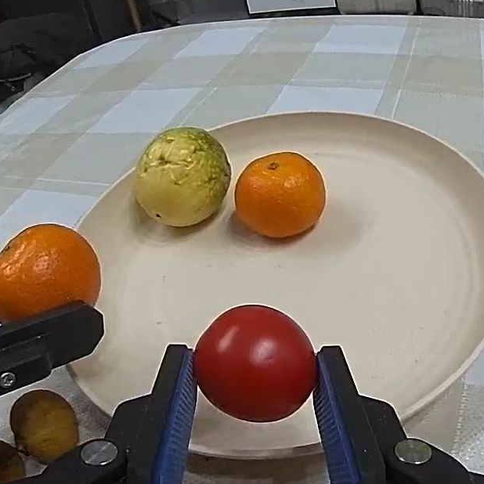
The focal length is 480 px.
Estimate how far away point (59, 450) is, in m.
0.162
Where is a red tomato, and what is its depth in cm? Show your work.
Position in the image: (254, 366)
Endpoints: (207, 328), (305, 401)
Span in the image = sqrt((305 - 207)^2 + (401 - 328)^2) = 122 px
Physical span ≈ 3.1 cm
Depth = focal length * physical span / span in the image = 480 * 3.1 / 122 = 12.2 cm
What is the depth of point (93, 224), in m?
0.246
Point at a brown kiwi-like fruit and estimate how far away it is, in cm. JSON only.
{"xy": [45, 422], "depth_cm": 16.1}
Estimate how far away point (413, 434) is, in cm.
15.4
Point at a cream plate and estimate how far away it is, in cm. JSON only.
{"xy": [402, 277], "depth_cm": 20.1}
